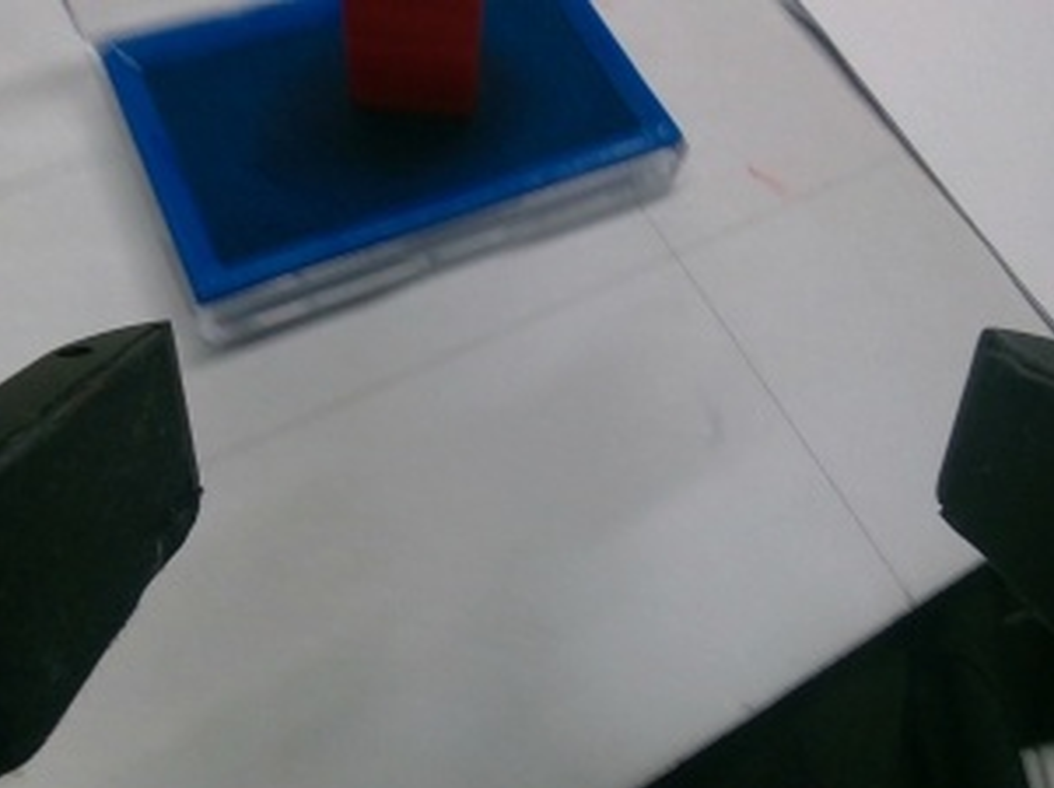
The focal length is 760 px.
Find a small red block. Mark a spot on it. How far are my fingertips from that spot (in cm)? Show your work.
Where the fingertips would meet: pixel (548, 387), depth ~ 10.8 cm
Small red block: pixel (414, 54), depth ~ 18.4 cm
Ahead = object depth - fingertip depth = 18.4 - 10.8 = 7.6 cm
Right of the fingertips ~ -2.9 cm
Down from the fingertips ~ -8.4 cm
Straight-line distance = sqrt(ahead**2 + right**2 + down**2) = sqrt(7.6**2 + (-2.9)**2 + (-8.4)**2) = 11.7 cm
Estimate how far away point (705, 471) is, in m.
0.188
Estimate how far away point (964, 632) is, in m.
0.179
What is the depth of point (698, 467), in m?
0.188
